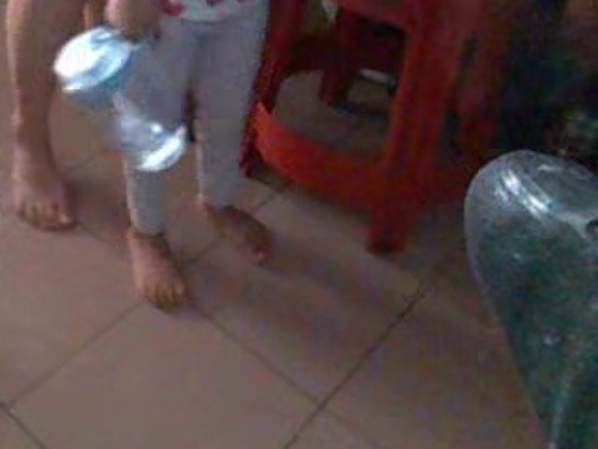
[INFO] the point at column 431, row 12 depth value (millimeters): 937
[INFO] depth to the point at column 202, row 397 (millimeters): 953
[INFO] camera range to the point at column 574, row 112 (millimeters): 1306
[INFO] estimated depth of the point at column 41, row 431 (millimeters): 885
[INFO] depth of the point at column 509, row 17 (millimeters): 1113
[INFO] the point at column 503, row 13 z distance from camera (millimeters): 1091
